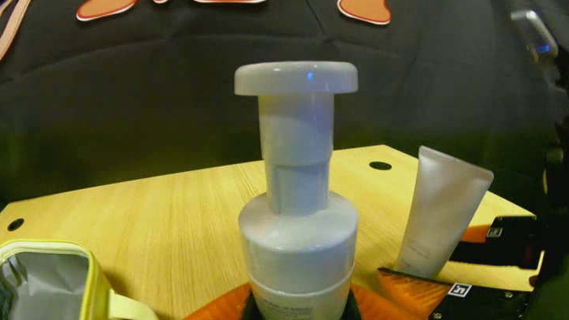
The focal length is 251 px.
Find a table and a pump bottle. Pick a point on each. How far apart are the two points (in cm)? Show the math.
Table: at (170, 224), depth ≈ 36.6 cm
Pump bottle: at (298, 239), depth ≈ 8.1 cm
Offset across the image ≈ 22.2 cm
Depth offset = 36.6 - 8.1 = 28.5 cm
Distance = sqrt(offset across the image^2 + depth offset^2) = sqrt(22.2^2 + 28.5^2) = 36.1 cm
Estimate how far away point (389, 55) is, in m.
0.577
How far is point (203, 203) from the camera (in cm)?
43.0
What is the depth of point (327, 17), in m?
0.442
